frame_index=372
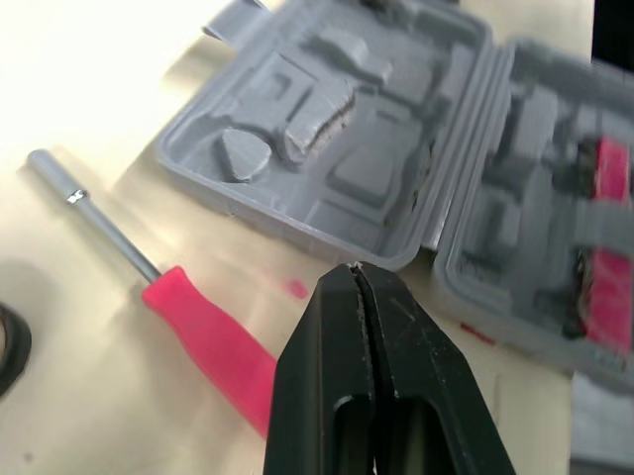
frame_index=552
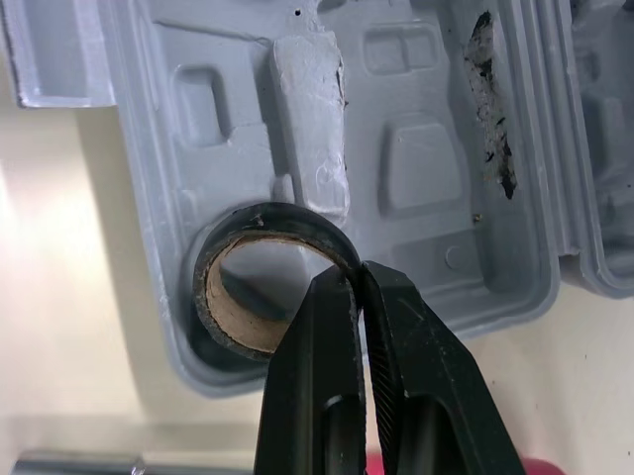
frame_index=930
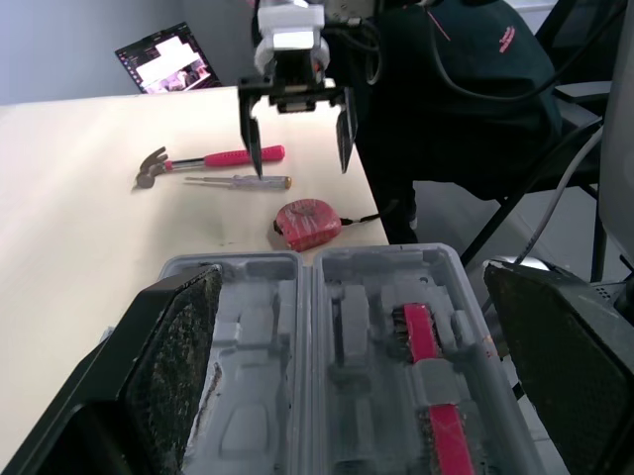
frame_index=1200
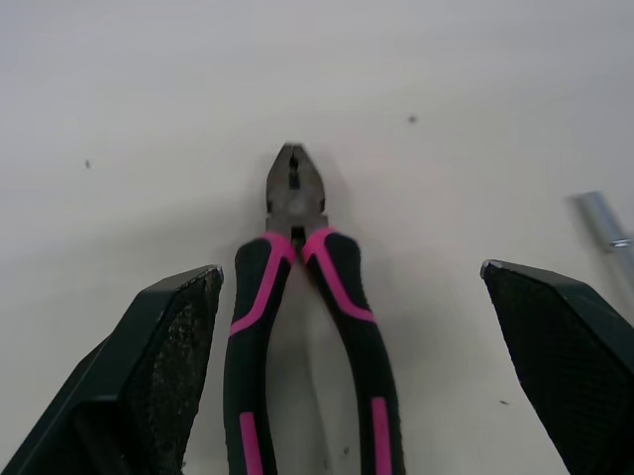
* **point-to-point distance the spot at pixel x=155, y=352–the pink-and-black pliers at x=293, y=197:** 9.4 cm
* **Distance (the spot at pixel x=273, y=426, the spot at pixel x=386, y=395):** 4.1 cm
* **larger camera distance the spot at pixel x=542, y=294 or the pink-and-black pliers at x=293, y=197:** the pink-and-black pliers at x=293, y=197
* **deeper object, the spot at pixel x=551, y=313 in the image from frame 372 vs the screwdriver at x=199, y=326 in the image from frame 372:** the spot at pixel x=551, y=313 in the image from frame 372
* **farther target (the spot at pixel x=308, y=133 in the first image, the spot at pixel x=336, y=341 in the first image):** the spot at pixel x=308, y=133 in the first image
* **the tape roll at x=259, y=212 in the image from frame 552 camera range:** 9.7 cm
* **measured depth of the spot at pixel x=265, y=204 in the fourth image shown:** 16.1 cm
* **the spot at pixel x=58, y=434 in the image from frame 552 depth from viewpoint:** 11.1 cm
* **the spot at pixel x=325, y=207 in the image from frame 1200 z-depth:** 16.1 cm
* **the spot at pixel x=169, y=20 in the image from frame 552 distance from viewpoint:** 10.9 cm
